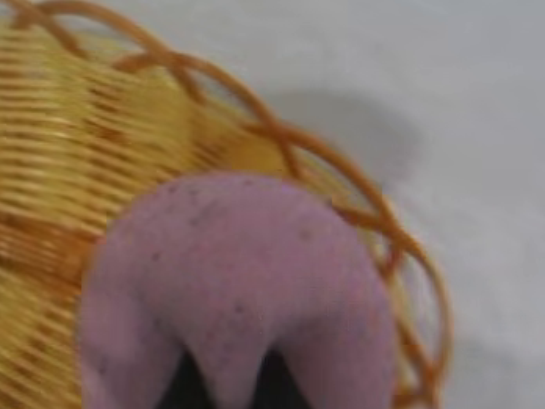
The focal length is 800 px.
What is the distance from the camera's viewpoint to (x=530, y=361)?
0.671 ft

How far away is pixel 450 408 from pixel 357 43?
96mm

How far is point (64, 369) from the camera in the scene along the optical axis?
0.603ft

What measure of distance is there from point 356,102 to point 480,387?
0.078 m

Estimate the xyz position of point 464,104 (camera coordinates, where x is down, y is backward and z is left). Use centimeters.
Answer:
(-2.6, -20.8, -4.9)

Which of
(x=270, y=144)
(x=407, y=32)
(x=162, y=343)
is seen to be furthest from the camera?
(x=407, y=32)

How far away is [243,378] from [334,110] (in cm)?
11.1

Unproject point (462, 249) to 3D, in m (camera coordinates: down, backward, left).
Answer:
(0.012, -0.206, -0.048)

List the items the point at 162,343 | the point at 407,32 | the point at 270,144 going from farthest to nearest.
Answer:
the point at 407,32 > the point at 270,144 > the point at 162,343

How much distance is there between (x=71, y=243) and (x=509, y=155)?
112 mm

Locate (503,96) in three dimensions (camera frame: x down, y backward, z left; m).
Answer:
(-0.028, -0.208, -0.059)

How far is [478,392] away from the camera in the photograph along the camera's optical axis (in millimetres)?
204

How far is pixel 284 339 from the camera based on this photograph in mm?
121

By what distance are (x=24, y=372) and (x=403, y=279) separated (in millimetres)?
95

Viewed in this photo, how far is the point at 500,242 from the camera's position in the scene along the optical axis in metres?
0.206

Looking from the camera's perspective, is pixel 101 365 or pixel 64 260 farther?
pixel 64 260

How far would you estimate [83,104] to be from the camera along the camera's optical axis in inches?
6.99

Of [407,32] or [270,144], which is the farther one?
[407,32]

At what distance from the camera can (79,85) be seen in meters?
0.175

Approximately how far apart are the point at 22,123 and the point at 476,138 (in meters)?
0.112

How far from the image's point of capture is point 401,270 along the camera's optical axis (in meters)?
0.206

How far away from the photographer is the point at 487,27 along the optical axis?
0.209 m

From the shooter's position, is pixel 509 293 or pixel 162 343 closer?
pixel 162 343
